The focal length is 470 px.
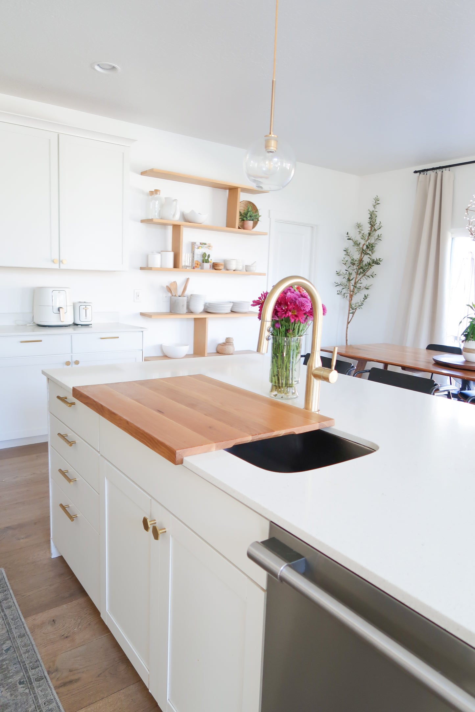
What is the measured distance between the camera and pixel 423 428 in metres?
1.37

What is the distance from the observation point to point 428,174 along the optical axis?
4.91 meters

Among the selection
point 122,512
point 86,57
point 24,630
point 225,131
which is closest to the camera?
point 122,512

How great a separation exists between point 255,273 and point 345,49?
92.6 inches

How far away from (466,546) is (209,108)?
145 inches

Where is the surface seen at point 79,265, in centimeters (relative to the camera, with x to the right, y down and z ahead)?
(-123, -70, 363)

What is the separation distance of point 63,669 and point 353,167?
5240 mm

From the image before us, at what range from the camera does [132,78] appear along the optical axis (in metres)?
3.10

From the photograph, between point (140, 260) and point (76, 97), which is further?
point (140, 260)

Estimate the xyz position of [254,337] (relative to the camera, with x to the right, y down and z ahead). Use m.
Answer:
(0.19, -0.21, 5.12)

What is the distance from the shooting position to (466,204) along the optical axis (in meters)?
4.68

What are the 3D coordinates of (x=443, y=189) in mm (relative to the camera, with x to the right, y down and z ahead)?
(2104, -1699, 4770)

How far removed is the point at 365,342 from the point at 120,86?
3920 mm

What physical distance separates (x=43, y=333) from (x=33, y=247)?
0.65 metres

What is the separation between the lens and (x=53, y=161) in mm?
3418

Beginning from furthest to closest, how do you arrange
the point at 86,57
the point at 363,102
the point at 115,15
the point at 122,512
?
1. the point at 363,102
2. the point at 86,57
3. the point at 115,15
4. the point at 122,512

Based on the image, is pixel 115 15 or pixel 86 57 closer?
pixel 115 15

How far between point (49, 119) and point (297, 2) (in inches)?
90.2

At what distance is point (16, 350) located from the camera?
3.29 meters

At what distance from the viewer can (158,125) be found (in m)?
4.07

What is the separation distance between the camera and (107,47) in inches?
106

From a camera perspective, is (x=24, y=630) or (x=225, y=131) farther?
(x=225, y=131)

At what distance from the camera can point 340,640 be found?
0.71m
